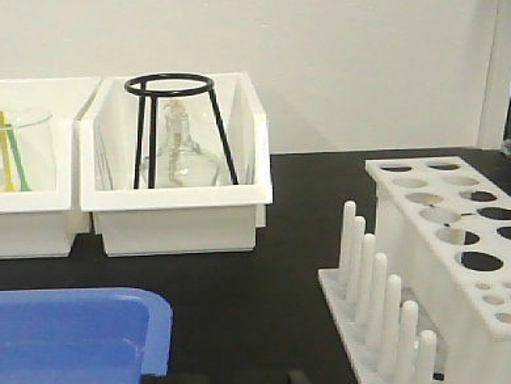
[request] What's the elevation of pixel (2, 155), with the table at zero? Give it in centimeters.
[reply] Pixel (2, 155) is 7.2 cm above the table.
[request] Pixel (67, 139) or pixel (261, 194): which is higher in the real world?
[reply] Of pixel (67, 139) and pixel (261, 194), pixel (67, 139) is higher.
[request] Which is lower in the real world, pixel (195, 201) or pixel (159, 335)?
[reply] Of pixel (195, 201) and pixel (159, 335), pixel (159, 335) is lower.
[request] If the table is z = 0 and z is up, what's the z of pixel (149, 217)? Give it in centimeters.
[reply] Relative to the table, the height of pixel (149, 217) is 3.9 cm.
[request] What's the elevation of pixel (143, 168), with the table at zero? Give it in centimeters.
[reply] Pixel (143, 168) is 5.7 cm above the table.
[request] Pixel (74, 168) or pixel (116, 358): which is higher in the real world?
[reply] Of pixel (74, 168) and pixel (116, 358), pixel (74, 168) is higher.
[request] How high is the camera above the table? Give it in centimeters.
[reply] The camera is 25.1 cm above the table.
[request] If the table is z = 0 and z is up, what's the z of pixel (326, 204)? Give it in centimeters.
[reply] Pixel (326, 204) is 0.0 cm above the table.
